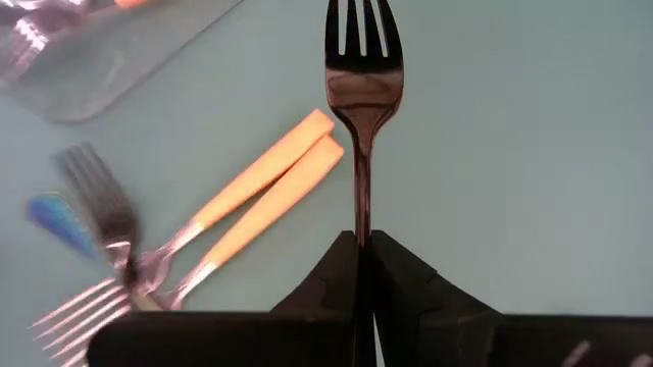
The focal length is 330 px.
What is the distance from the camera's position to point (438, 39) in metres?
0.272

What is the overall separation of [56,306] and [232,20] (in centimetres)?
22.6

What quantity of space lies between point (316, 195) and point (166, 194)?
0.096 metres

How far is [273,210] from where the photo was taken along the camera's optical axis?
0.203 m

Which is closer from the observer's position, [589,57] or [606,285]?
[606,285]

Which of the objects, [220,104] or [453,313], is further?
[220,104]

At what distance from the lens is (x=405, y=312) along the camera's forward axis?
0.065m

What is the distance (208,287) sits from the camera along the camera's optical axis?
7.59 inches

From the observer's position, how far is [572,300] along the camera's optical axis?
21.1 cm

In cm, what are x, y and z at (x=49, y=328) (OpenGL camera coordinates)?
(-15.3, -7.8, -17.9)

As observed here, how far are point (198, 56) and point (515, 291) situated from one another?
0.274 meters

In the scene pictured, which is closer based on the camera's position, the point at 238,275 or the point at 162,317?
the point at 162,317

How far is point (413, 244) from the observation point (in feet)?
0.699

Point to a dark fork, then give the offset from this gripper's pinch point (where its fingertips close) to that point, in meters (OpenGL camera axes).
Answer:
(363, 92), offset (0.000, 0.047, 0.012)

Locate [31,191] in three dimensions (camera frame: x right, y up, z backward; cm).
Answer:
(-18.5, -0.3, -20.2)

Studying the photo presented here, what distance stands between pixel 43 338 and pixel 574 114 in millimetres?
386

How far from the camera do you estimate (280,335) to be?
3.5cm

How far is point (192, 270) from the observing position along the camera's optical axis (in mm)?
194
